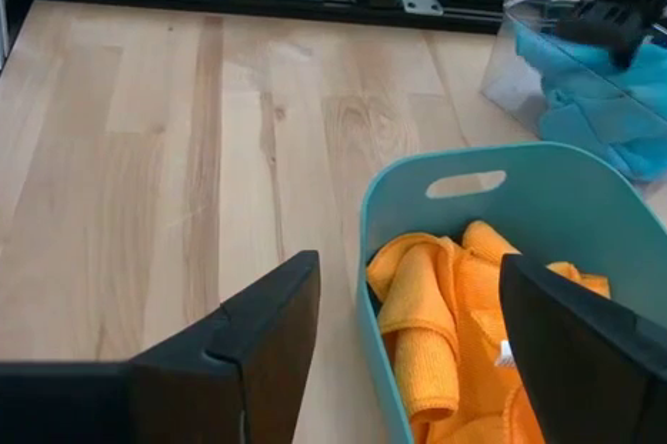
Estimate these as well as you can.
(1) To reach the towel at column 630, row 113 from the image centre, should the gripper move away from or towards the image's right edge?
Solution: towards
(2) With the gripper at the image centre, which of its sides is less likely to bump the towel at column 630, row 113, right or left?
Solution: left
